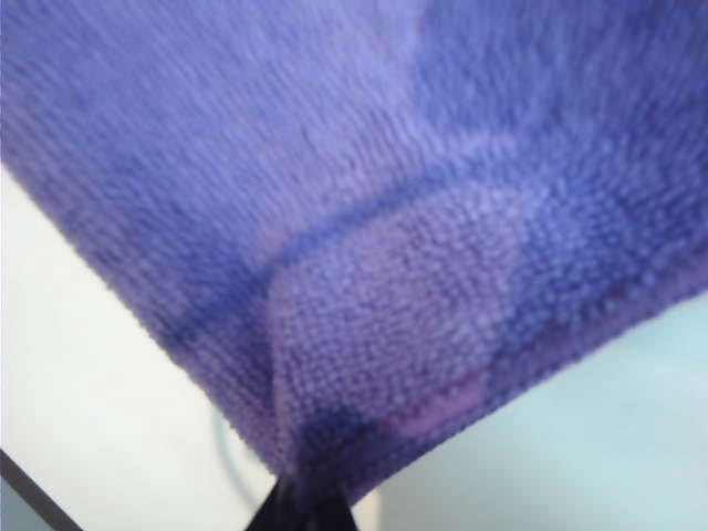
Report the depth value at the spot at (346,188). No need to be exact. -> Depth: 0.10 m.
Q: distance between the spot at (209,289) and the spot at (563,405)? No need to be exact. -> About 0.08 m apart.
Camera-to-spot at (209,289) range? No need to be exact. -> I'd say 0.11 m.
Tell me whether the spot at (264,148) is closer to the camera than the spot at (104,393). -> Yes.
